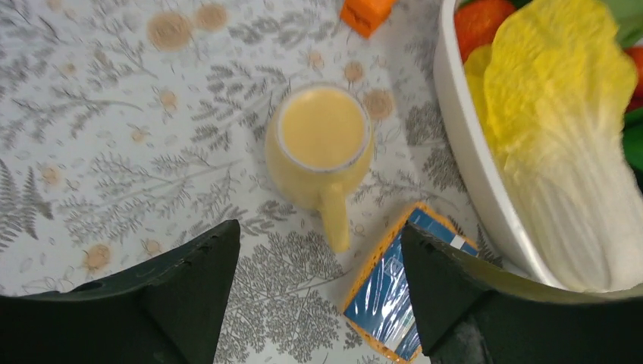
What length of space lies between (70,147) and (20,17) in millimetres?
131

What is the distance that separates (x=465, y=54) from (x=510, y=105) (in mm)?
59

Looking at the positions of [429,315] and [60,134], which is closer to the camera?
[429,315]

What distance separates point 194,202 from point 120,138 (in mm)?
87

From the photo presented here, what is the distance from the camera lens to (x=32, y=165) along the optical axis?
274mm

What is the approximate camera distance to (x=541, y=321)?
5.2 cm

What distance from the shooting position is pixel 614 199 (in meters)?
0.202

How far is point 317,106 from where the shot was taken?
191 mm

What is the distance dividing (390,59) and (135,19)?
0.241 metres

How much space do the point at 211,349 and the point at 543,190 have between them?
0.225m

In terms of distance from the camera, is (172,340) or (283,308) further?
(283,308)

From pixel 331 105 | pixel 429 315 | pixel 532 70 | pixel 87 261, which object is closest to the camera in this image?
pixel 429 315

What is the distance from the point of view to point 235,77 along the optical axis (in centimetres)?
29.7

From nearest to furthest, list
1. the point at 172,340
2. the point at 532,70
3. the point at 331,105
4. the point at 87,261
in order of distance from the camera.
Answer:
1. the point at 172,340
2. the point at 331,105
3. the point at 532,70
4. the point at 87,261

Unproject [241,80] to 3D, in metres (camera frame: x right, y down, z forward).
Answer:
(-0.075, -0.096, 0.297)

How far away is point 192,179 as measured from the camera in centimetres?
28.1

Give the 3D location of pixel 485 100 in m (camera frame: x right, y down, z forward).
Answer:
(0.116, -0.061, 0.231)

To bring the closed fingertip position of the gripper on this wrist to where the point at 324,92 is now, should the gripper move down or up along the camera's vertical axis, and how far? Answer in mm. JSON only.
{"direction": "up", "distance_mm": 73}

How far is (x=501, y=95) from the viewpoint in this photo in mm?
224

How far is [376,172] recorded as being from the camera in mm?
293

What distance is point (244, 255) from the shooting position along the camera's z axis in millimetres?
275

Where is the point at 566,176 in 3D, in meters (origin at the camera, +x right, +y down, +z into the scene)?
(0.161, -0.006, 0.212)

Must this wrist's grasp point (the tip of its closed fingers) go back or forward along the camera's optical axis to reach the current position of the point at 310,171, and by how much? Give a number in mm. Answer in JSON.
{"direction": "forward", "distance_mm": 39}

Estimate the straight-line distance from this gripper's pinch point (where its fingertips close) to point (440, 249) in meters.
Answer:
0.061

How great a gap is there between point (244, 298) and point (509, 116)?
0.806 ft

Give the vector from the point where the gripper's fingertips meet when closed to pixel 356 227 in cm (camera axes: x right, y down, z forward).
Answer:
(3.1, 1.7, 13.5)

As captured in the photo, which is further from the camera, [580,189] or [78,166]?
[78,166]
